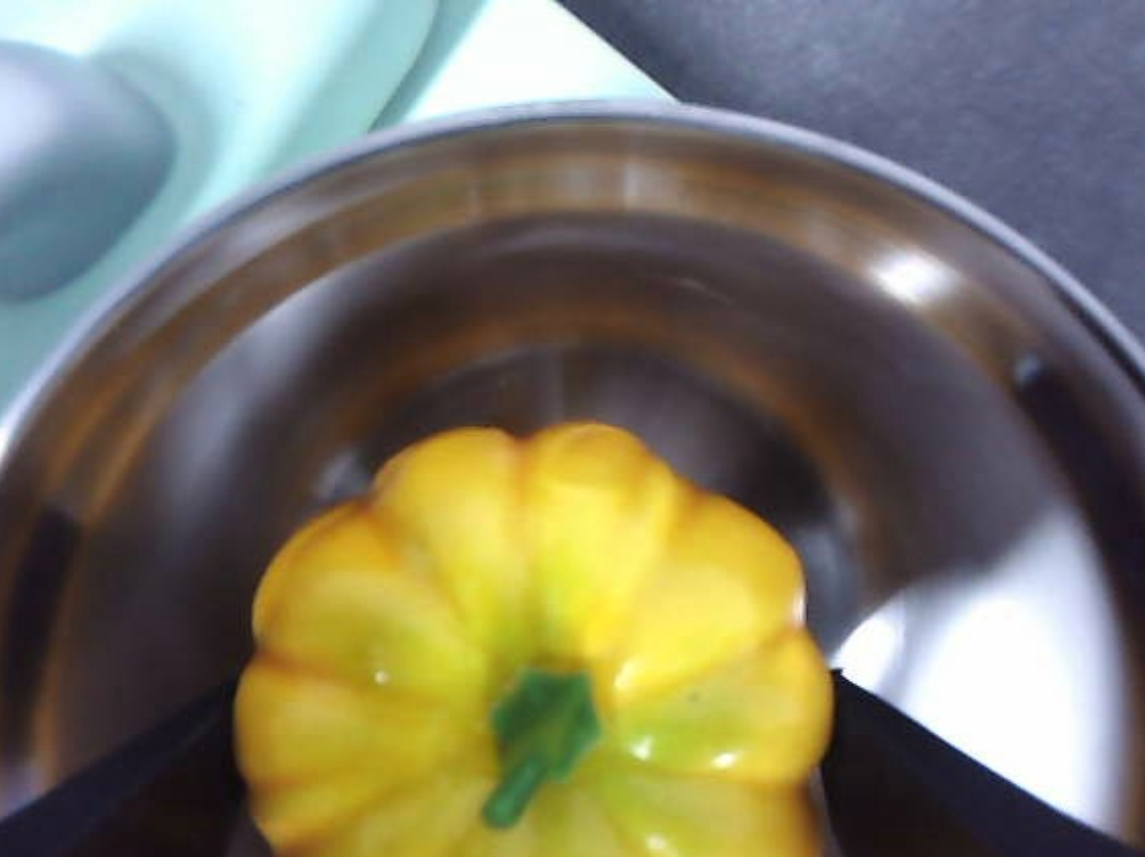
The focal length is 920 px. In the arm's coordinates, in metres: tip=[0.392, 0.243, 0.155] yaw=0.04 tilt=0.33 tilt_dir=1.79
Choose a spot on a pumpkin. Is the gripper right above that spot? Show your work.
Pumpkin: pixel (476, 574)
Spot straight below the gripper: (537, 708)
Offset right in the image: about -0.006 m
Offset up in the image: about 0.021 m
Image right, in the arm's axes = (cos(yaw), sin(yaw)) = (cos(0.04), sin(0.04)) = (0.999, 0.040)
Image up, in the arm's axes = (-sin(yaw), cos(yaw)) = (-0.040, 0.999)
Move = offset right * image right + offset up * image up = -0.006 * (0.999, 0.040) + 0.021 * (-0.040, 0.999) = (-0.007, 0.021) m
Goal = tip + move = (0.392, 0.243) + (-0.007, 0.021) = (0.385, 0.264) m
Length of the move = sqrt((-0.007)^2 + 0.021^2) = 0.022 m
Lined up (within 0.02 m)? 0.022 >= 0.02, so no
